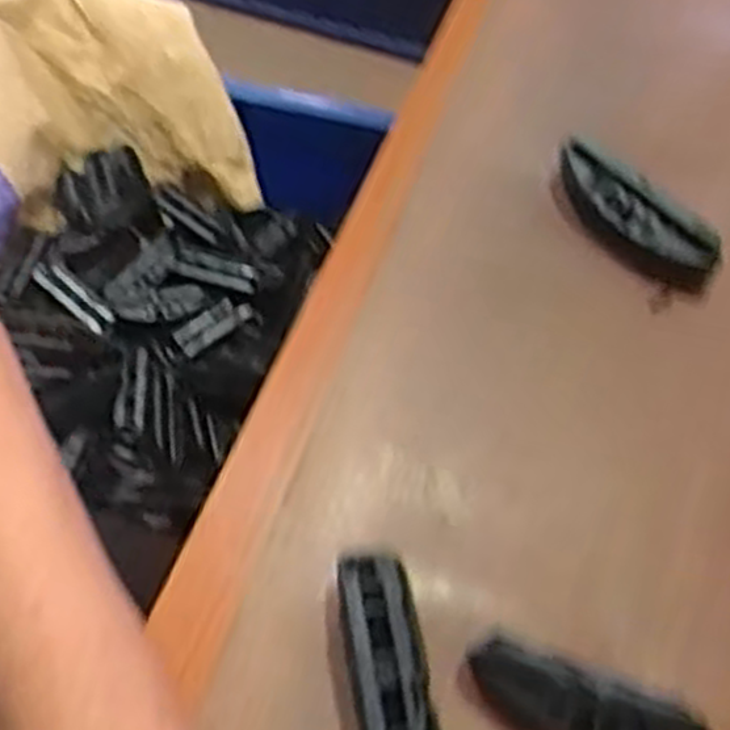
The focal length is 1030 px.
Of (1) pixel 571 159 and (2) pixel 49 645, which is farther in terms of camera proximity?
(1) pixel 571 159

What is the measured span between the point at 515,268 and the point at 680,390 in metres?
0.076

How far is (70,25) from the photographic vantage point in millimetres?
806

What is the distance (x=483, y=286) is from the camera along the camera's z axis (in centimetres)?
40.0

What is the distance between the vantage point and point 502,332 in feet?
1.286

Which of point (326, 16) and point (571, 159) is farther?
point (326, 16)

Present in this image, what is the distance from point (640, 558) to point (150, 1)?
646mm

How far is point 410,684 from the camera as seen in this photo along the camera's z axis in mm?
303

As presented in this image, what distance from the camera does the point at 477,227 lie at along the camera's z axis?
40.6cm

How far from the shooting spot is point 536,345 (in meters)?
0.389

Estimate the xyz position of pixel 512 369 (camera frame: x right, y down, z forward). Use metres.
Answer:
(0.054, 0.002, 0.385)

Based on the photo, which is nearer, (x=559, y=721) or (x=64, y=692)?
(x=64, y=692)

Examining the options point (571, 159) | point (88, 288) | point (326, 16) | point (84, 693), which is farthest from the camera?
point (326, 16)

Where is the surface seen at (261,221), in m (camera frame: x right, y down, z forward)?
(-0.080, -0.112, 0.798)

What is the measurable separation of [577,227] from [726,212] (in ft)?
0.188

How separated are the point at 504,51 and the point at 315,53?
90.7cm

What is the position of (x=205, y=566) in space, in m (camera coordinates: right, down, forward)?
(-0.054, 0.068, 0.342)

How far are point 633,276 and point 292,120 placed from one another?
466 millimetres

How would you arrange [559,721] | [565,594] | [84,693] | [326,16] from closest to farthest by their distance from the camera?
1. [84,693]
2. [559,721]
3. [565,594]
4. [326,16]

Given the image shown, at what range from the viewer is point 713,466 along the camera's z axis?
36.6 centimetres

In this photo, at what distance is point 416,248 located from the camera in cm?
40.3

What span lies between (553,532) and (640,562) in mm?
29

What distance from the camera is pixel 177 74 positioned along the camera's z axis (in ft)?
2.618
